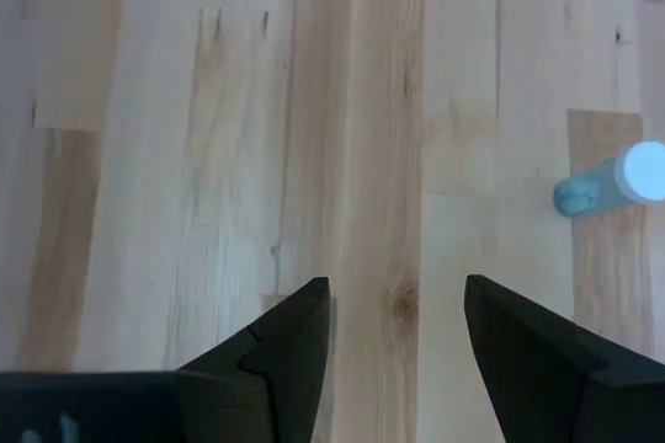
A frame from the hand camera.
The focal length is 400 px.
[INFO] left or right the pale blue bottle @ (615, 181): right
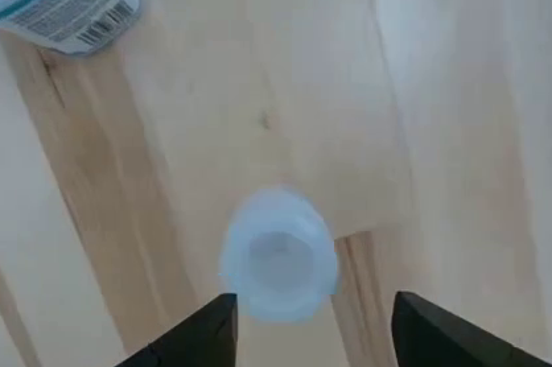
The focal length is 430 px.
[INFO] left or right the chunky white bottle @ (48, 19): left
